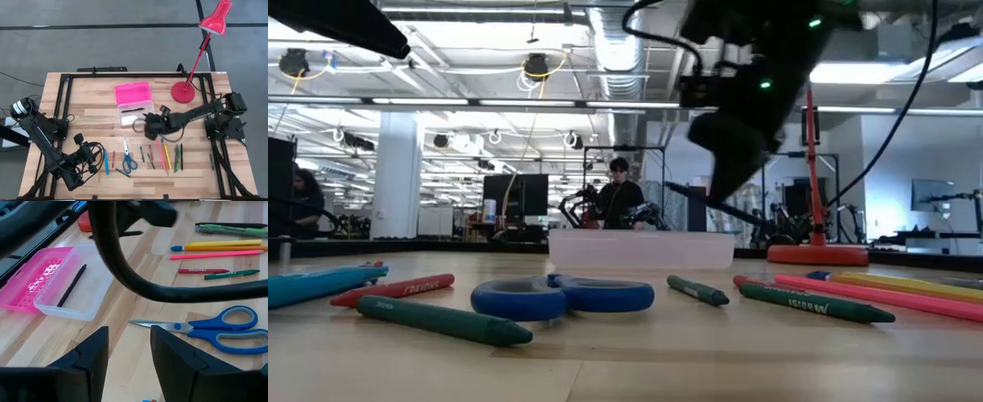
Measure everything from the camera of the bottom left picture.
the thin black pen located at (72,285) sideways correction (cm; positive means right): -10.5
the thin black pen located at (72,285) depth along approach from fingertips (cm): 29.8
